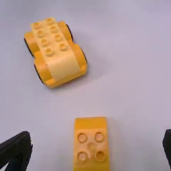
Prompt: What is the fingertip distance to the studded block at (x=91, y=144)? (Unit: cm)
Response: 3.3 cm

